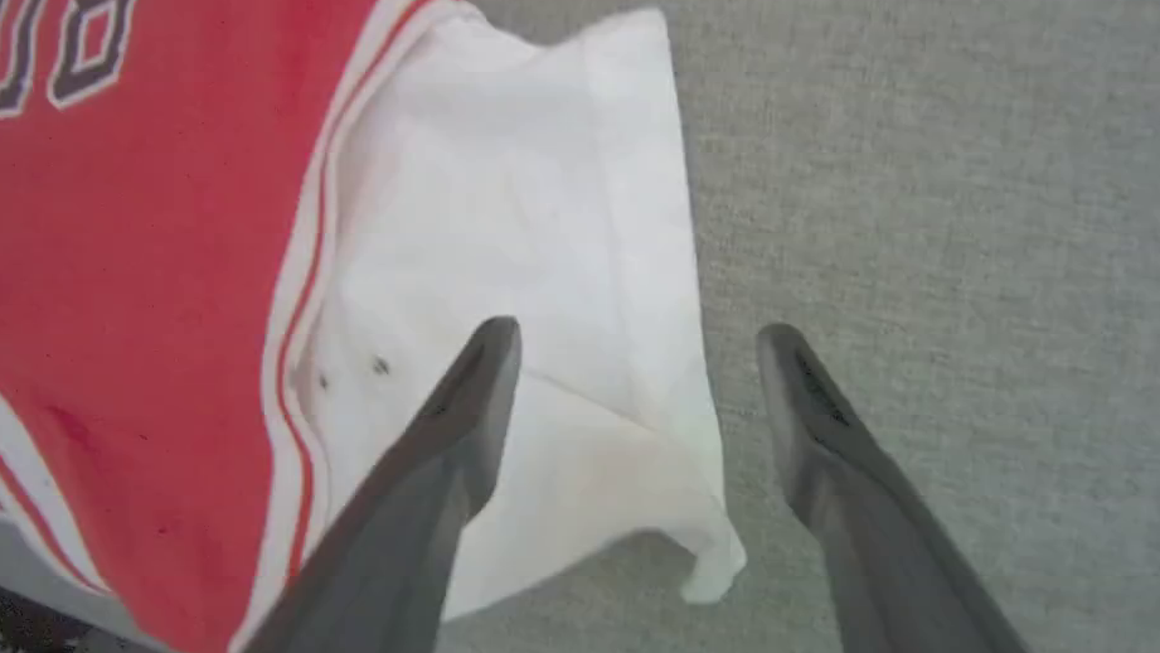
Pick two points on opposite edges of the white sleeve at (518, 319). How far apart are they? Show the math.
Actual size ≈ 8.9 cm
Edge pixels: (314, 350), (696, 292)
Size in pixels = √((696 − 314)² + (350 − 292)²) = 386 px
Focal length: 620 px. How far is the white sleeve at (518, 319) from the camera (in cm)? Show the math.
Depth = focal length × actual size ÷ size in pixels = 620 × 8.9 ÷ 386 = 14.3 cm
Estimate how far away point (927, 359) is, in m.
0.128
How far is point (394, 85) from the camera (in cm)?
14.5
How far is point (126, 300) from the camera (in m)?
0.155
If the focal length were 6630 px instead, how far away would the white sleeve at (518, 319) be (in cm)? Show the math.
Depth = focal length × actual size ÷ size in pixels = 6630 × 8.9 ÷ 386 = 152.9 cm
